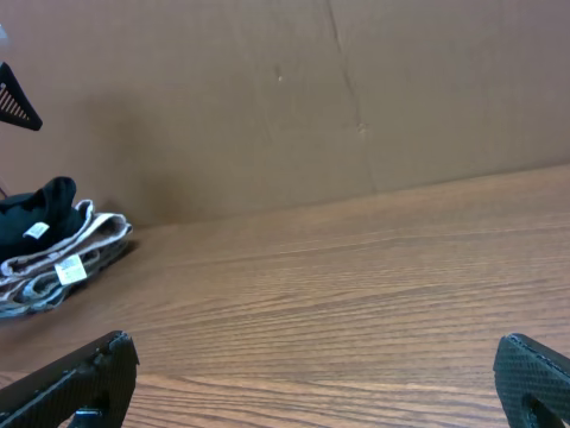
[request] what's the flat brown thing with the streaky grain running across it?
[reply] it's a wooden surface, like a tabletop.
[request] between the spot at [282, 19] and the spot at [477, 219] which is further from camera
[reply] The spot at [282, 19]
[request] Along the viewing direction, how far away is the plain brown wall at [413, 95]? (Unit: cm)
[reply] 53.3 cm
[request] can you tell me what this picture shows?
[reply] a mostly empty wooden surface in front of a plain brownish wall, with a small pile of folded cloth on the left and dark gripper fingers at the bottom corners.
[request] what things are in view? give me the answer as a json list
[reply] ["wooden surface", "brownish wall", "pile of folded cloth", "white tags", "dark gripper fingers", "dark pointed object at the left edge"]
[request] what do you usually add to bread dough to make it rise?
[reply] yeast
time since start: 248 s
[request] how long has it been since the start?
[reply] 248 seconds
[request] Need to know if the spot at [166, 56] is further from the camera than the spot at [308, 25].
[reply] Yep
